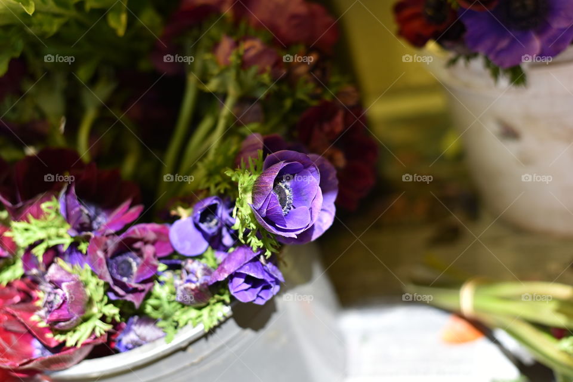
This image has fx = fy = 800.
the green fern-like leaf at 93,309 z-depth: 494 mm.
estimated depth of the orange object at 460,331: 639 mm.
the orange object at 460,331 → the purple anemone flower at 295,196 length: 249 mm.
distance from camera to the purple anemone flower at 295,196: 458 mm.
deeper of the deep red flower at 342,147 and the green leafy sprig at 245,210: The deep red flower.
